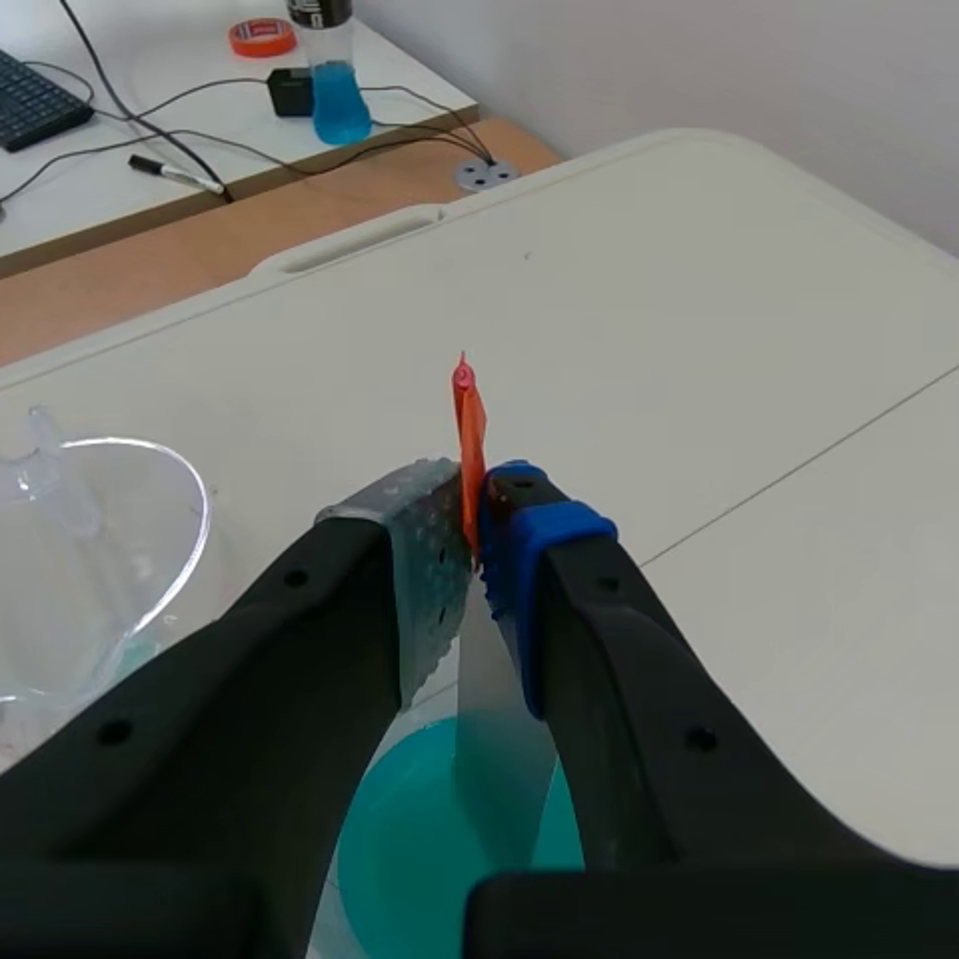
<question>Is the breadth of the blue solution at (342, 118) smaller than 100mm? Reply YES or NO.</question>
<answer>YES</answer>
